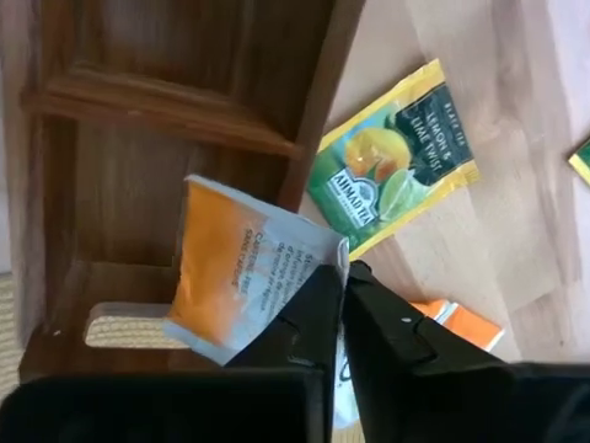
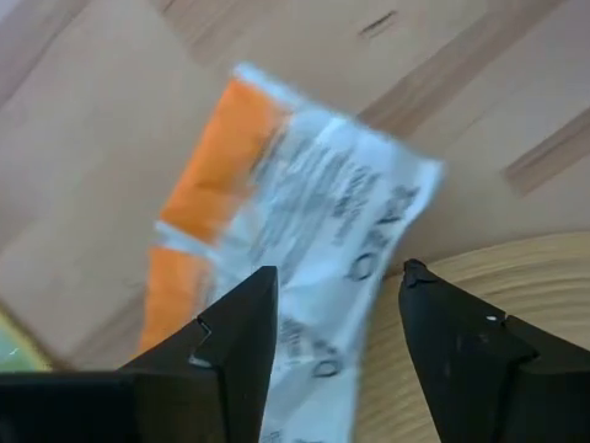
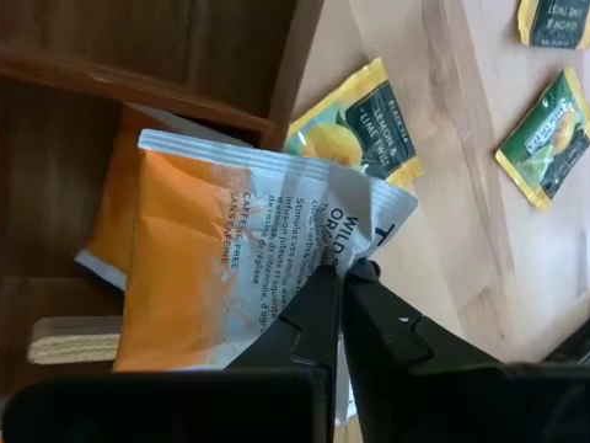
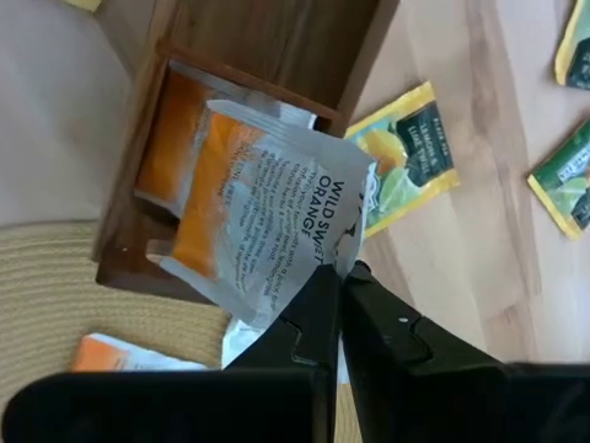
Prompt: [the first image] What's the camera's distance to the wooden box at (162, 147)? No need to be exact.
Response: ~148 millimeters

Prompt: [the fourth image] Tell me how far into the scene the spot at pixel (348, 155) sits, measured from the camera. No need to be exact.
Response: ~105 millimeters

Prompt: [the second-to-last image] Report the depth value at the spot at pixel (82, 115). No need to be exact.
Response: ~130 millimeters

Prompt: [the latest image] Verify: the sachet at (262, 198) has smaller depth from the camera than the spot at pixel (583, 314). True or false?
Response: true

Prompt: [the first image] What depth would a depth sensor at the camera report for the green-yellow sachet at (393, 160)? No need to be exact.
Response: ~177 millimeters

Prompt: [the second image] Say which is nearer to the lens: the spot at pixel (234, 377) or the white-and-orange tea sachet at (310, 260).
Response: the spot at pixel (234, 377)

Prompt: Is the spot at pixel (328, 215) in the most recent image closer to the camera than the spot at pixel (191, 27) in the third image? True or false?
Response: true

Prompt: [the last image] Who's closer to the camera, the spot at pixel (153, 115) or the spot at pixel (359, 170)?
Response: the spot at pixel (359, 170)

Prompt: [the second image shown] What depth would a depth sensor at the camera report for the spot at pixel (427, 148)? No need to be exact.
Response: ~132 millimeters

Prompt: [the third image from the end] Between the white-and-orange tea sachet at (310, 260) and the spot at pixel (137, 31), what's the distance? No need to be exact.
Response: ~96 millimeters

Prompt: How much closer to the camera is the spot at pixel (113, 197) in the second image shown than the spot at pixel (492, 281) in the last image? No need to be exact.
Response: 135 millimeters

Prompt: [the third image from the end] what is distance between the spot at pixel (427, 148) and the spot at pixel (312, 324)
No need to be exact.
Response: ~70 millimeters

